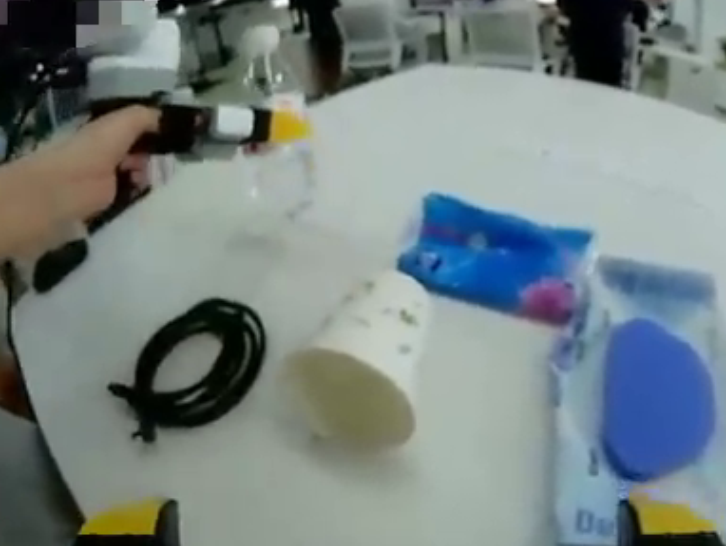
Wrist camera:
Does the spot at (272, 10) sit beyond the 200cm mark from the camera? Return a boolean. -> True
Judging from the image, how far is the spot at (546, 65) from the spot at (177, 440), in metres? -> I get 2.666m.
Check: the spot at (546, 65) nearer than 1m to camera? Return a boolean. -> False
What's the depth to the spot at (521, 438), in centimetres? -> About 18.5cm.
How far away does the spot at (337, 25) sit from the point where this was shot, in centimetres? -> About 261.3cm.
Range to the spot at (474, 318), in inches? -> It's about 10.2in away.
